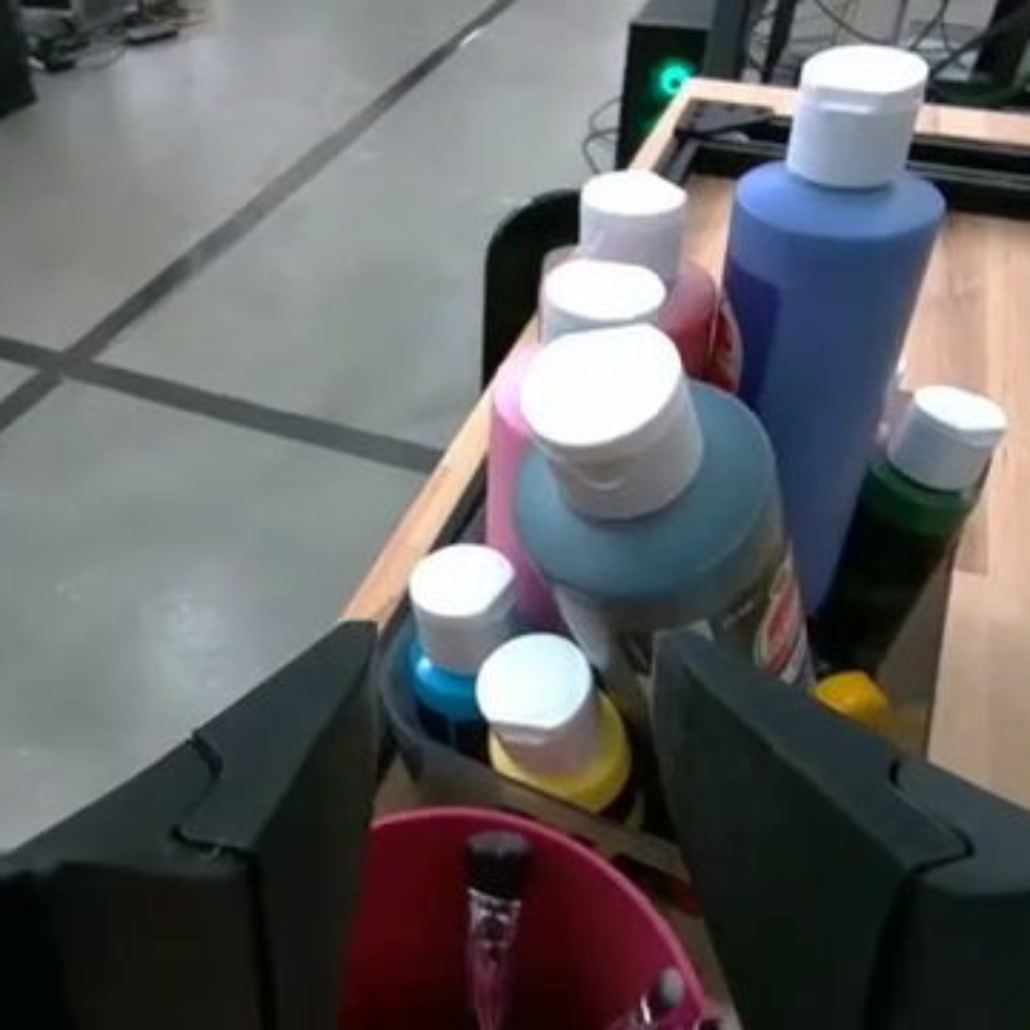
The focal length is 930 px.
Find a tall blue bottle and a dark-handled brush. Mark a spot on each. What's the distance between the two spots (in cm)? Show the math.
Tall blue bottle: at (834, 238), depth ≈ 21.7 cm
Dark-handled brush: at (496, 848), depth ≈ 15.8 cm
Gap across the image ≈ 14.8 cm
Depth gap = 21.7 - 15.8 = 5.9 cm
Straight-line distance = √(gap across the image² + depth gap²) = √(14.8² + 5.9²) = 15.9 cm
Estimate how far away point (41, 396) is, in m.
1.95
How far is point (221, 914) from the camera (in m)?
0.05
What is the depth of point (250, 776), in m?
0.07
